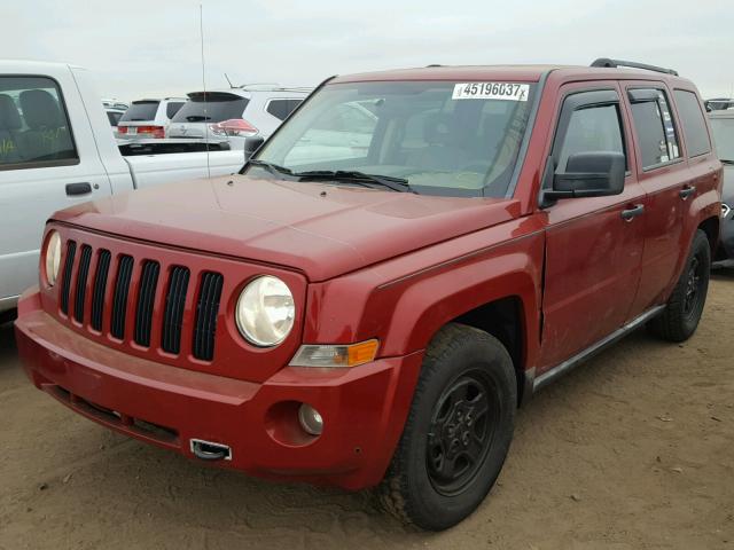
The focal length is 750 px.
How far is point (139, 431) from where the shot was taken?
2666 millimetres

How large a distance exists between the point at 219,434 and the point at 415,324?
74cm

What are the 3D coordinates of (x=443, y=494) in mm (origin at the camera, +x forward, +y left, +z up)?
(2908, -296, -853)

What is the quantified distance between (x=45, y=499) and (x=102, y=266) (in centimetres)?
108

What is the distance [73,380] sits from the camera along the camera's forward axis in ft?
9.06

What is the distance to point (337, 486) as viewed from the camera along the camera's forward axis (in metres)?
2.56

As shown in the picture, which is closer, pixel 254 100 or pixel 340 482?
pixel 340 482

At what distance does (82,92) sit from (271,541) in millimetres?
3368

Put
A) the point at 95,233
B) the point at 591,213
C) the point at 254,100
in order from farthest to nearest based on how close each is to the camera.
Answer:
the point at 254,100 > the point at 591,213 > the point at 95,233

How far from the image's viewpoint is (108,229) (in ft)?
9.33

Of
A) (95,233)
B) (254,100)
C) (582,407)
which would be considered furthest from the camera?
(254,100)

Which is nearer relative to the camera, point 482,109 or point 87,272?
point 87,272

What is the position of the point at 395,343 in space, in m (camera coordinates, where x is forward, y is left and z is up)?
(2.46, -0.09, -0.22)

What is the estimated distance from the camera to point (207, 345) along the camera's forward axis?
2.50 metres

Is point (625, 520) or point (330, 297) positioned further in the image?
point (625, 520)

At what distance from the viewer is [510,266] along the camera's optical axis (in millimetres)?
2992

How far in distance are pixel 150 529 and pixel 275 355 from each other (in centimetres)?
105

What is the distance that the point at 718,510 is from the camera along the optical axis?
3.13 metres

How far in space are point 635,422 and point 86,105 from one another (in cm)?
388

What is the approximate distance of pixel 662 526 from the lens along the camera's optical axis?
3002mm

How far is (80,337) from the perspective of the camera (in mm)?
2881

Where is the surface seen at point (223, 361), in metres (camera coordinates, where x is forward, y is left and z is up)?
(2.46, 0.47, -0.28)

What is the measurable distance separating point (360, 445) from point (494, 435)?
90 cm
